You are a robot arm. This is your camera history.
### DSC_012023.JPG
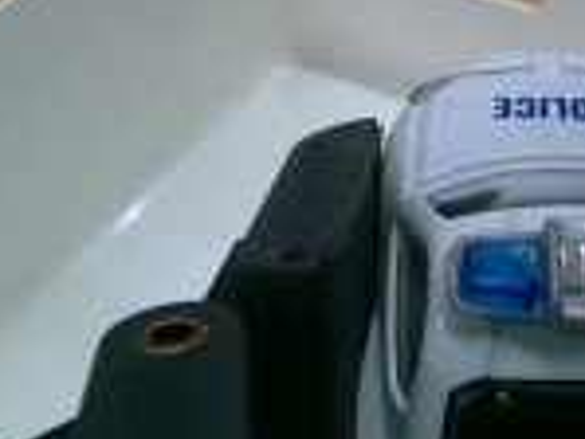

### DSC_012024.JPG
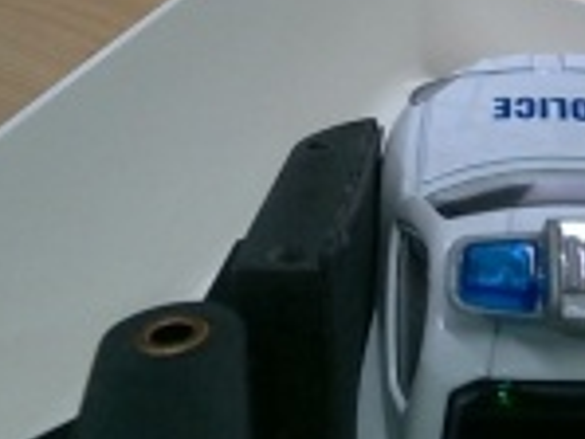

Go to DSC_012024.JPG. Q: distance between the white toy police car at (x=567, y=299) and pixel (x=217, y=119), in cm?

23.5 cm

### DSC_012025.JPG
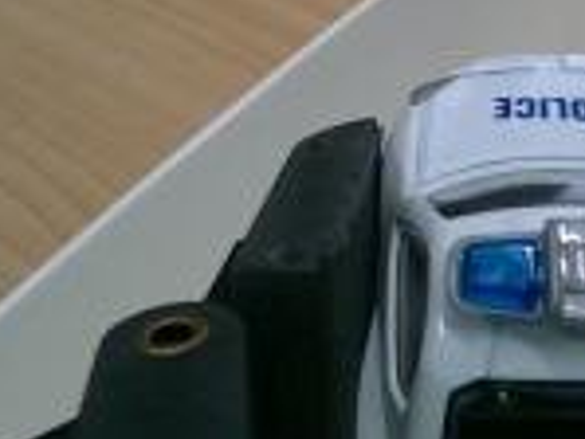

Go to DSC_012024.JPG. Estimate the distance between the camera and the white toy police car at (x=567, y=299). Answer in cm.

7.3 cm

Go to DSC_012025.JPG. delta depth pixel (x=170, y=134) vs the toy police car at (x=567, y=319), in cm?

29.2 cm

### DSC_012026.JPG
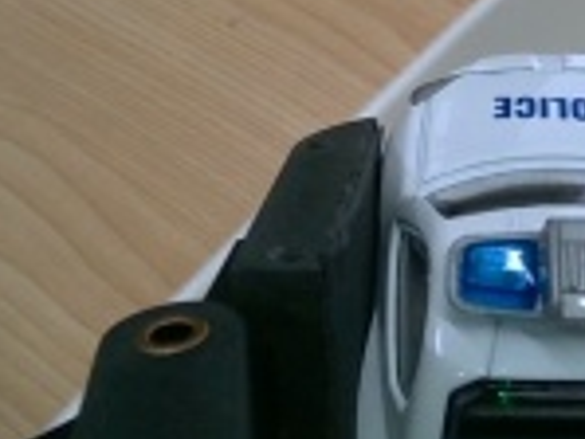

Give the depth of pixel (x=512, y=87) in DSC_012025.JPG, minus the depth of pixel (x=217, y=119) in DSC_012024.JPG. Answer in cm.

-20.9 cm

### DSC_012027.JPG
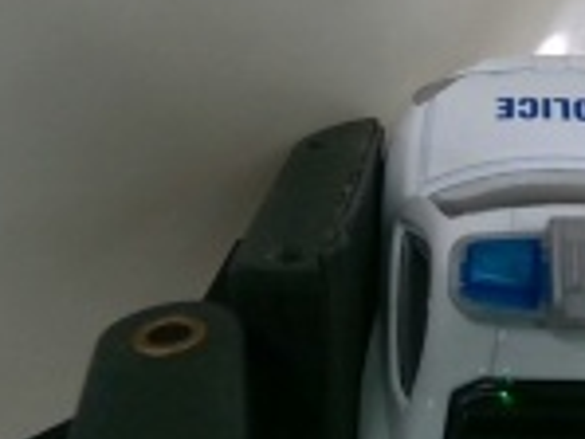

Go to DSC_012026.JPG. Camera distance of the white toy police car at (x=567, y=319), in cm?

7.4 cm

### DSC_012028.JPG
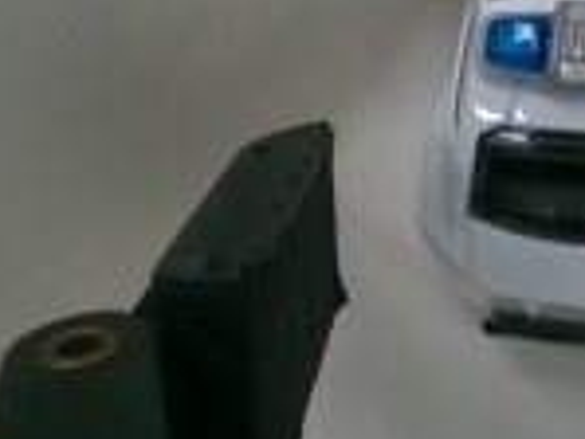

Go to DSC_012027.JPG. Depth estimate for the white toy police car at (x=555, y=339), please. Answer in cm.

7.6 cm

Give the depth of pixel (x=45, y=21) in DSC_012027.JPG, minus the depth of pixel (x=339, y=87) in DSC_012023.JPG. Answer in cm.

-28.9 cm

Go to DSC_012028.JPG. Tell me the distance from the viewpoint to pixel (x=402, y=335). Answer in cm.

12.6 cm

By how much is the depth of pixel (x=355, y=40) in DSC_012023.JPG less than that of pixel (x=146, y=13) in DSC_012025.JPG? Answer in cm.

6.5 cm

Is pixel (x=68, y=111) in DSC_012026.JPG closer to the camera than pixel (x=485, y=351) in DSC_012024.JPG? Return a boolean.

false

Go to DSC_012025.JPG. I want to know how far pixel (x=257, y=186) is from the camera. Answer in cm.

24.2 cm

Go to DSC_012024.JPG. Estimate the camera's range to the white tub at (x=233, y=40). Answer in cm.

29.0 cm

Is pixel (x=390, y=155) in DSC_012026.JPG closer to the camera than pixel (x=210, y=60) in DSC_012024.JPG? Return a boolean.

true

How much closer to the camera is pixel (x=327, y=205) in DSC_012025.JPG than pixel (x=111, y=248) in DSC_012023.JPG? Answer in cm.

25.8 cm

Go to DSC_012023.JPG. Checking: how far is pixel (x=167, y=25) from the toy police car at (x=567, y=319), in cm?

28.3 cm

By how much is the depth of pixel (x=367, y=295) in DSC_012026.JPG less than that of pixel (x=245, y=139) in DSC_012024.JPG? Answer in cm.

22.3 cm

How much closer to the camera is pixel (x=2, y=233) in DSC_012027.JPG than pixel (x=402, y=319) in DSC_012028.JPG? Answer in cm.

4.1 cm

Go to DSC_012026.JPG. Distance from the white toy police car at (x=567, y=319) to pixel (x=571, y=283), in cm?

0.3 cm

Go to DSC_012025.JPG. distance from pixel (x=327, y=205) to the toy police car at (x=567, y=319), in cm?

2.5 cm

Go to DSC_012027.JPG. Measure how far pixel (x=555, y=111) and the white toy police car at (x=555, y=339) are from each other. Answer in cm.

2.3 cm

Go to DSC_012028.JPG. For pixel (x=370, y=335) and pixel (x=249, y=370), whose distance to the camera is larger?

pixel (x=370, y=335)

